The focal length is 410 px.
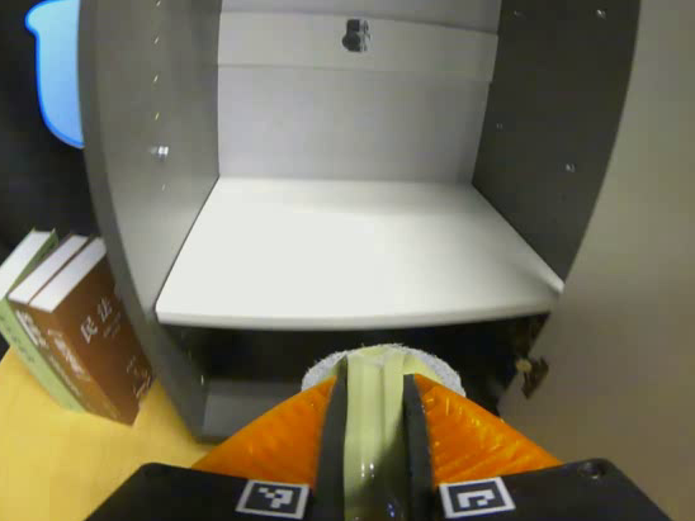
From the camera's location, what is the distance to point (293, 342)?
510 millimetres

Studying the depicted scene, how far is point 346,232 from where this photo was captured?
0.418 metres

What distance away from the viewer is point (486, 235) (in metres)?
0.428

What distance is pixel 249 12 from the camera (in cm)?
39.3

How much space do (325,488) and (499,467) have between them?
0.040 m

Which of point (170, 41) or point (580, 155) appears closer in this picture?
point (170, 41)

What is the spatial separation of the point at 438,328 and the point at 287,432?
465 millimetres

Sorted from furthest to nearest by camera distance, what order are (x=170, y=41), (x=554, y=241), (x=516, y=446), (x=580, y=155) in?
(x=554, y=241), (x=580, y=155), (x=170, y=41), (x=516, y=446)

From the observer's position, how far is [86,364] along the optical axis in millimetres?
396

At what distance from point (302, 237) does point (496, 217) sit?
0.786 ft

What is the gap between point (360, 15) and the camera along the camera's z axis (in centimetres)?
40.7

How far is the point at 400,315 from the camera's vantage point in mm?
308

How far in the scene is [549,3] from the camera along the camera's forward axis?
0.297m

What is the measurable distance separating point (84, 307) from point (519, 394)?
1.608ft

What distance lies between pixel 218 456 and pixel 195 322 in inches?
8.64

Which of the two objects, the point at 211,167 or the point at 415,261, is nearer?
the point at 415,261

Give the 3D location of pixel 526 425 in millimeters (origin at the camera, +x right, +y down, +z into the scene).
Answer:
(185, 211, 376)

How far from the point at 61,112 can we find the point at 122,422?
0.550 meters

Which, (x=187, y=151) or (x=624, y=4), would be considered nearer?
(x=624, y=4)

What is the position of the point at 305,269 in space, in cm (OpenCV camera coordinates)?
(-3.7, 0.9, 35.1)

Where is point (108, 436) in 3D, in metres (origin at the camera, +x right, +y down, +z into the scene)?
(-0.336, 0.304, 0.458)

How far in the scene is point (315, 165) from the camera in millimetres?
534

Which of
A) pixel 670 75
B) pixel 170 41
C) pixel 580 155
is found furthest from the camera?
pixel 580 155
